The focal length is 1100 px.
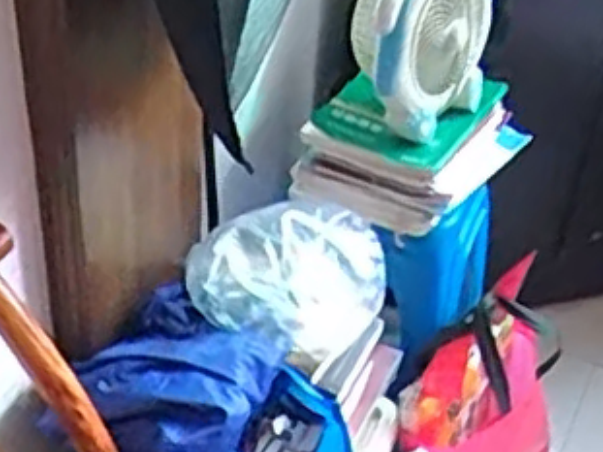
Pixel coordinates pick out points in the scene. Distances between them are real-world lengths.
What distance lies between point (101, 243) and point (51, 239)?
8.6cm

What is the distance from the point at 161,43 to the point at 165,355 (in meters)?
0.38

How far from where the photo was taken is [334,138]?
1.54 meters

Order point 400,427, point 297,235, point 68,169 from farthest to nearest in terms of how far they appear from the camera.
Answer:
point 400,427 → point 297,235 → point 68,169

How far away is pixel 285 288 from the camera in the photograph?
1.31 meters

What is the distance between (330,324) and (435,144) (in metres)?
0.32

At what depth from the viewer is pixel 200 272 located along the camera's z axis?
4.771 feet

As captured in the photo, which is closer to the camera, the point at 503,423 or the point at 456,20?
the point at 456,20

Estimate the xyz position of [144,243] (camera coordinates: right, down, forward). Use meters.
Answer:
(-0.194, 0.022, 1.357)

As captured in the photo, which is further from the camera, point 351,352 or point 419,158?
point 419,158

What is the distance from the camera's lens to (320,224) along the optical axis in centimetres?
138.3

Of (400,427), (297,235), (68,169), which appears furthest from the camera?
(400,427)

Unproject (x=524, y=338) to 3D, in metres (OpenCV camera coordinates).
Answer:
(0.324, 0.164, 1.594)

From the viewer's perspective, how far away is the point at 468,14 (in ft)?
4.70

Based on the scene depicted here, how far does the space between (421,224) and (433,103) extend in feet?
0.53

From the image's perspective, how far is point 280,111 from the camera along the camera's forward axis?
1593 mm

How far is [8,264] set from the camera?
1.15 metres

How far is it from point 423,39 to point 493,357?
461 millimetres

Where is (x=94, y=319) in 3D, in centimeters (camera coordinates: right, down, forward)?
(-25.7, 11.5, 134.9)

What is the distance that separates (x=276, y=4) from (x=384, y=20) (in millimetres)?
211

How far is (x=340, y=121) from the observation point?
1541 millimetres

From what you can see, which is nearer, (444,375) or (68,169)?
(68,169)

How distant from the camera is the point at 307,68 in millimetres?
1609
